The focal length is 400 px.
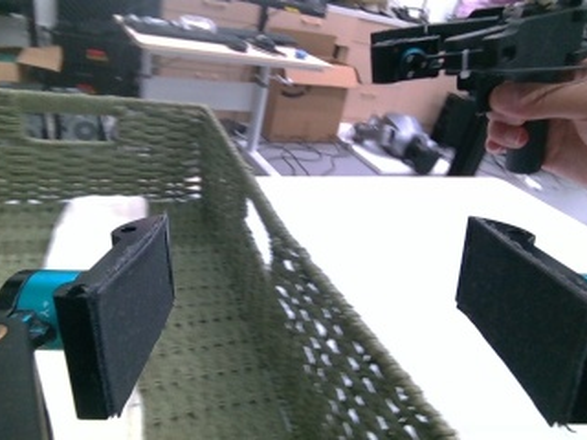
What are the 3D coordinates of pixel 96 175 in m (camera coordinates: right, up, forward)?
(-0.205, 0.047, 0.404)

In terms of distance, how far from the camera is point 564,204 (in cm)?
281.7

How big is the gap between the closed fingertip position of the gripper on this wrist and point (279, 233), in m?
0.140

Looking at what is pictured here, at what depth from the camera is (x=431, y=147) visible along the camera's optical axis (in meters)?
2.617

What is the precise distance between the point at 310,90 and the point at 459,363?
238.3 cm

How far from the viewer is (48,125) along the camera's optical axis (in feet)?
5.113

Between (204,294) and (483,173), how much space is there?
10.333 ft

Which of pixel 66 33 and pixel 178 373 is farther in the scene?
pixel 66 33

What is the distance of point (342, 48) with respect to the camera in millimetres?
2867

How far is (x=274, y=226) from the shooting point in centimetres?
25.8

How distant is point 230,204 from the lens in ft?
1.123

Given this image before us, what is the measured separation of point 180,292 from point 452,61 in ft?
0.870

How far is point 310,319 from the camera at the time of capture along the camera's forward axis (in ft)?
0.744

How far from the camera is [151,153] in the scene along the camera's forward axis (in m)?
0.414

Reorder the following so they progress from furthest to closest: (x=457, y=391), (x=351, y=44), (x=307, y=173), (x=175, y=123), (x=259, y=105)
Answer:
(x=351, y=44)
(x=307, y=173)
(x=259, y=105)
(x=175, y=123)
(x=457, y=391)

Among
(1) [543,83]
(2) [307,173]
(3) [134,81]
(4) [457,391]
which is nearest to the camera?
(1) [543,83]

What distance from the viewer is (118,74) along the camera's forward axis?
2.505 meters

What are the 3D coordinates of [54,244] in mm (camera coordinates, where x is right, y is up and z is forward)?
(-206, -21, 333)

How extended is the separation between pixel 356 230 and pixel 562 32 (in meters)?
0.305

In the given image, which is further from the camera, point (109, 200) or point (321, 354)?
point (109, 200)

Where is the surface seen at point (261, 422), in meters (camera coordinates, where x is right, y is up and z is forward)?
(-0.021, -0.131, 0.255)

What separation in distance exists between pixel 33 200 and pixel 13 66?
7.211 ft

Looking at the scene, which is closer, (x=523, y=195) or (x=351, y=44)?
(x=523, y=195)

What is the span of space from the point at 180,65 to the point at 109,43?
0.501 metres

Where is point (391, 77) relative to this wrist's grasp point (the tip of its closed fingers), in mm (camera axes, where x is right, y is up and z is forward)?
(57, 97, 139)

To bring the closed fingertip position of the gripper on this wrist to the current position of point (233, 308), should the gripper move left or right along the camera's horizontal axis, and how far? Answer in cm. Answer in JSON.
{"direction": "left", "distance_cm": 5.5}

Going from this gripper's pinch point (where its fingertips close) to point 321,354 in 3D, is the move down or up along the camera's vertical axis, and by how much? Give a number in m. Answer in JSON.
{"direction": "down", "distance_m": 0.066}
